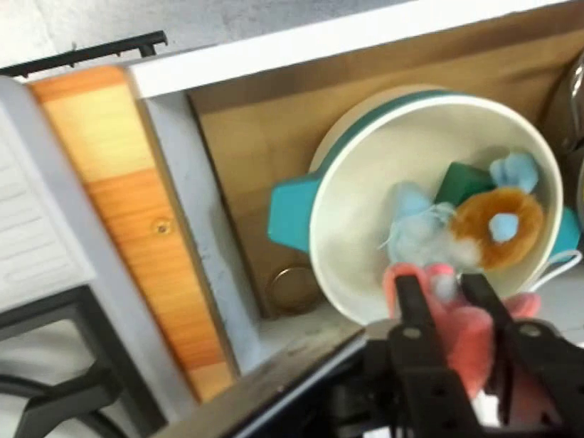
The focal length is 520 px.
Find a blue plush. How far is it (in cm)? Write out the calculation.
Pixel: (515, 169)
Opposite edges: (489, 172), (538, 172)
Apparent size = 538 - 489 = 49 px
True size ≈ 2.4 cm
Distance = focal length * true size / apparent size = 520 * 2.4 / 49 = 25.5 cm
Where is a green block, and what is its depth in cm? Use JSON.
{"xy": [467, 182], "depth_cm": 28.3}
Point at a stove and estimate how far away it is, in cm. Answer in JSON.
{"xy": [47, 382], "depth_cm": 20.0}
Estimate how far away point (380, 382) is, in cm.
10.0
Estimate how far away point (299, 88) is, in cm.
26.9
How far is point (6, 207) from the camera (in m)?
0.18
